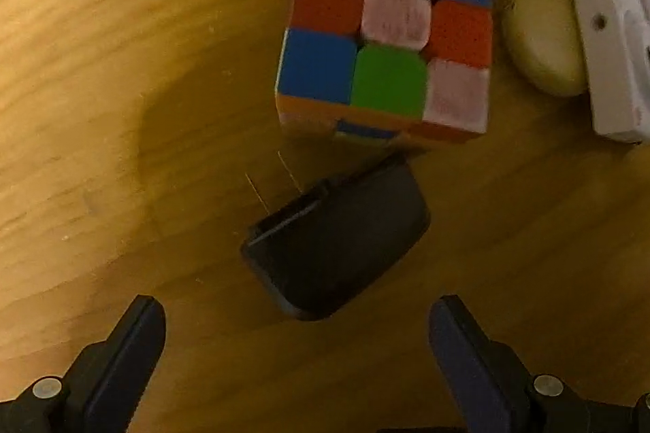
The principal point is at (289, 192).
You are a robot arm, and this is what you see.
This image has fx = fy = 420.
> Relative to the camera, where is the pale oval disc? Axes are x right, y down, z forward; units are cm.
(10.8, -6.8, 15.0)
